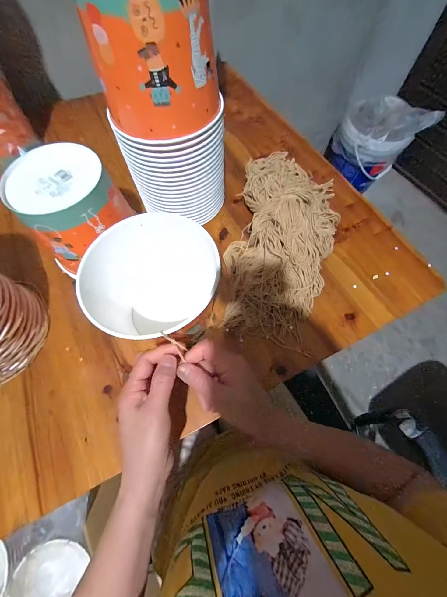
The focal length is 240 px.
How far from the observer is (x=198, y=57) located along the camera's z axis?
0.264 metres

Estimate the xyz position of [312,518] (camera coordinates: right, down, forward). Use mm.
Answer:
(80, 196, 213)

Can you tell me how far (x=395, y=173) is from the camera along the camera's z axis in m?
1.389

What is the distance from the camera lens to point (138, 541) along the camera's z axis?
0.227 meters

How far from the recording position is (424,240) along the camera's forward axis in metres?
1.471

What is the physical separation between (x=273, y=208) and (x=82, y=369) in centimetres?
40.1

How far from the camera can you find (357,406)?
97.5cm

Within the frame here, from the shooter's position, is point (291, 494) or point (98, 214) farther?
point (98, 214)

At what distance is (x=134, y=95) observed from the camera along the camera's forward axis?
27.3 cm

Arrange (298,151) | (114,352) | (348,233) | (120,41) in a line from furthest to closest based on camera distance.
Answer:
1. (298,151)
2. (348,233)
3. (114,352)
4. (120,41)

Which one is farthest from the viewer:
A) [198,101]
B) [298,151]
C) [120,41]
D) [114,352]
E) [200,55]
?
[298,151]

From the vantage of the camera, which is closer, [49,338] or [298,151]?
[49,338]

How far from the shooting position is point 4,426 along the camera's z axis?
0.340 m

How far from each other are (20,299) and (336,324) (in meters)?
0.487

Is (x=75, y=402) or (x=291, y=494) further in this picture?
(x=75, y=402)

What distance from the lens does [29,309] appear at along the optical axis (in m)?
0.369

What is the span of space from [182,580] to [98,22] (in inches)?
19.97

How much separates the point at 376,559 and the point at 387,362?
1.064m

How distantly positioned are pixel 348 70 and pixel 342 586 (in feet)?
5.245

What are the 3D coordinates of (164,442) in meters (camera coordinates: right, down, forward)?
(-0.056, 0.136, 0.227)

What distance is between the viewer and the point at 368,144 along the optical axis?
1057 mm

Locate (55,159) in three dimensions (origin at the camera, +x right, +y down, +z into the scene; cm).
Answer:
(-23.9, -19.7, 34.0)

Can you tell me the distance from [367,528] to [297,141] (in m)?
0.665
